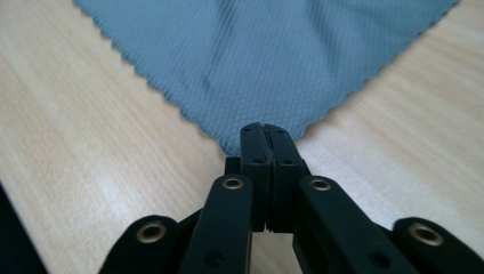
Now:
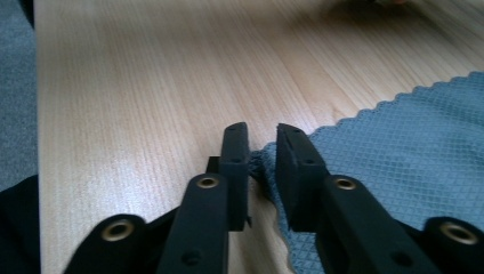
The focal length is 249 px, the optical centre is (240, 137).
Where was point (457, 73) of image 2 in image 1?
out of view
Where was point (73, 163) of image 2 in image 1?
out of view
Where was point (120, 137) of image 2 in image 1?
out of view
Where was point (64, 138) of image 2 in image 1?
out of view
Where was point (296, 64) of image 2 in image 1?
out of view
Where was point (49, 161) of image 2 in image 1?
out of view
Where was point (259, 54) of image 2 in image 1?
out of view
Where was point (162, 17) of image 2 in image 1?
out of view
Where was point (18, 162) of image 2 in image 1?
out of view
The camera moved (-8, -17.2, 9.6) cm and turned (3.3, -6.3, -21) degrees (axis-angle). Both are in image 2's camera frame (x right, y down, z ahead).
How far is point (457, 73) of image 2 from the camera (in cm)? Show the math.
Same point in image 1: out of view, so can't triangulate
Depth: about 14.9 cm
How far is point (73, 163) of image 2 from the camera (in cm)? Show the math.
Same point in image 1: out of view, so can't triangulate
Depth: about 10.9 cm
